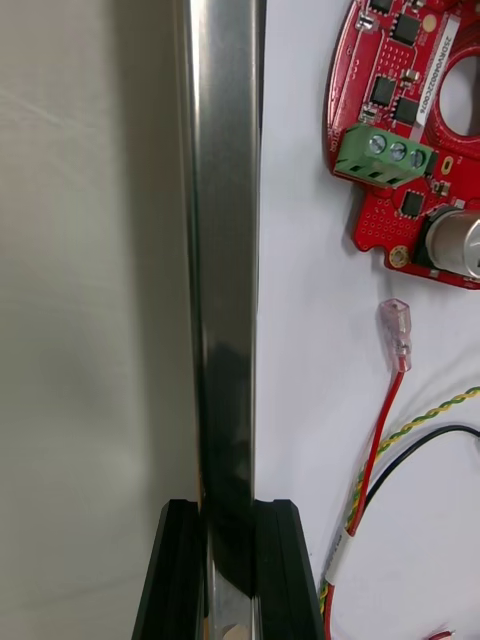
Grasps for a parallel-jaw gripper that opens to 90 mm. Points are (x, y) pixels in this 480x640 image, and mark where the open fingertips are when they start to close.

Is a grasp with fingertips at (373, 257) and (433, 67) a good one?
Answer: Yes

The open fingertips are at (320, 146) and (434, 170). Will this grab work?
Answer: Yes

